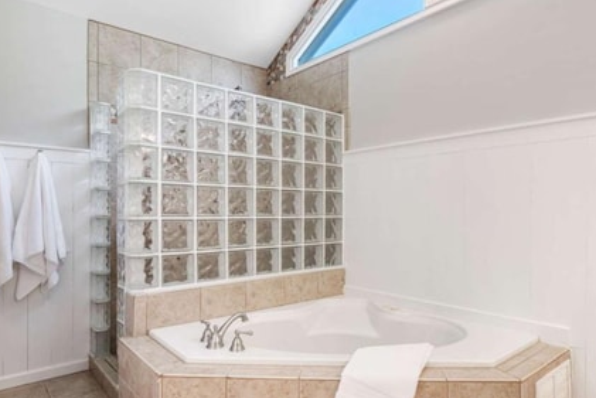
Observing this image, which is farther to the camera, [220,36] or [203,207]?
[220,36]

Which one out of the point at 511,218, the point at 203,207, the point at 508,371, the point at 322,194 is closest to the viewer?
the point at 508,371

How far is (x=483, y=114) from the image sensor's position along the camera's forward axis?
2216 mm

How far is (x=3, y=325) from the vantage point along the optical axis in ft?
9.01

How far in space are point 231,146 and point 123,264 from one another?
2.94 feet

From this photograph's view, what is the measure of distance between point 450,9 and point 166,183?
75.2 inches

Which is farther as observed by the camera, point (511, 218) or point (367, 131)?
point (367, 131)

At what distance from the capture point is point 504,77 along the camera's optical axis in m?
2.11

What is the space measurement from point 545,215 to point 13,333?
3.20 metres

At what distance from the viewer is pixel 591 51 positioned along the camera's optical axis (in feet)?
5.84

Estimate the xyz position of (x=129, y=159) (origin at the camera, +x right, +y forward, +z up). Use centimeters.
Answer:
(-88, 231, 21)

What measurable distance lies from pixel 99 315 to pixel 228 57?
7.32 feet

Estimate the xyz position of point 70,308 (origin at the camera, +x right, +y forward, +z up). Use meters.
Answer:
(-1.52, 2.97, -0.74)

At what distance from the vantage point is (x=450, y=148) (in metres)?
2.36

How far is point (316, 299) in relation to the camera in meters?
2.88

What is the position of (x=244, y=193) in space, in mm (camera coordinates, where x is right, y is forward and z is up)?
(-326, 2665, 33)

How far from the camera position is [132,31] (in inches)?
125

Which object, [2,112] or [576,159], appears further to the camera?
[2,112]

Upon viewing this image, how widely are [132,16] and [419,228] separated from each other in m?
2.47

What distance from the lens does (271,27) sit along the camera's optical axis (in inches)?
136

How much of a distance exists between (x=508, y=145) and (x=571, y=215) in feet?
1.58

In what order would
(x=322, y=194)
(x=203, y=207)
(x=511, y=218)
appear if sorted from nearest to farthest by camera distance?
(x=511, y=218) < (x=203, y=207) < (x=322, y=194)

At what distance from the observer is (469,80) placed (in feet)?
7.48
